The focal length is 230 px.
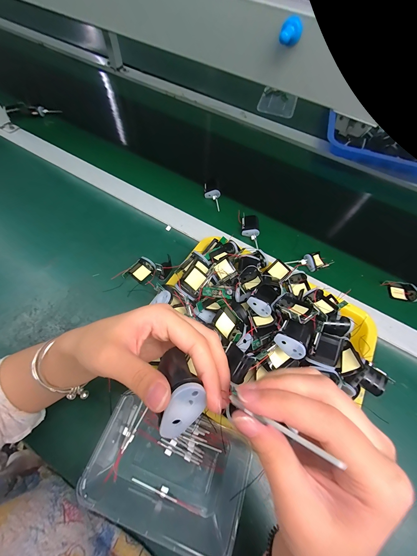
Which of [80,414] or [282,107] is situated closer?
[80,414]

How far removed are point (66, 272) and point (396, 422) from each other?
0.59 metres

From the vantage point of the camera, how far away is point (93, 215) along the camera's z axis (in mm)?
481

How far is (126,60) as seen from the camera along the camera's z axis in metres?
0.78

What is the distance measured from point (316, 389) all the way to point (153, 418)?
26.9 centimetres

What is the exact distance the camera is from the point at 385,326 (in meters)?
0.40

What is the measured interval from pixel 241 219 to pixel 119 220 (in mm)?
258

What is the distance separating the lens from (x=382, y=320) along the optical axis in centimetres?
40.6

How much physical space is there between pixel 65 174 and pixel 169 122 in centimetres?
37.8

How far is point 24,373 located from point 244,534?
30.6cm

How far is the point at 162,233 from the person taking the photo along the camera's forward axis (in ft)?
1.54

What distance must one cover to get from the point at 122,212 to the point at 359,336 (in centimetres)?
49.9

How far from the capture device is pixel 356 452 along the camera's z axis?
94 millimetres

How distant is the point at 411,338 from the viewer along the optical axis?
388 mm

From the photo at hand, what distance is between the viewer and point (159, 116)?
27.94 inches

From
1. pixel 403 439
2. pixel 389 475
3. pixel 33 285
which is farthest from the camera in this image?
pixel 33 285

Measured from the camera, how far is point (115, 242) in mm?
452

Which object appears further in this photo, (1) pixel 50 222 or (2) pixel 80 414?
(1) pixel 50 222

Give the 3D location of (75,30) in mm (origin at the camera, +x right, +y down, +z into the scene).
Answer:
(-549, -1026, 935)

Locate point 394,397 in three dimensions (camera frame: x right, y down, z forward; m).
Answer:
(0.287, 0.184, 0.347)

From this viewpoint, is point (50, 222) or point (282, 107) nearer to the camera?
point (50, 222)

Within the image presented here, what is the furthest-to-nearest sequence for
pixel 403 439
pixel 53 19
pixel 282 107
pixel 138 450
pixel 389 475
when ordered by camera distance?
pixel 53 19 → pixel 282 107 → pixel 403 439 → pixel 138 450 → pixel 389 475

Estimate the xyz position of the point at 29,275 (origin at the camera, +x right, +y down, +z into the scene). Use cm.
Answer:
(-31.8, -0.4, 40.1)
